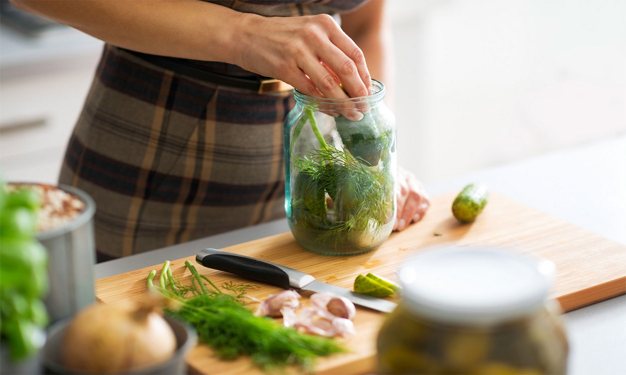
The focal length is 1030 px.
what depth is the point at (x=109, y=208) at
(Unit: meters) 1.297 m
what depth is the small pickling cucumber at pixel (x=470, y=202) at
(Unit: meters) 1.113 m
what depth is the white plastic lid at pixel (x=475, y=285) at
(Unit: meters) 0.689 m
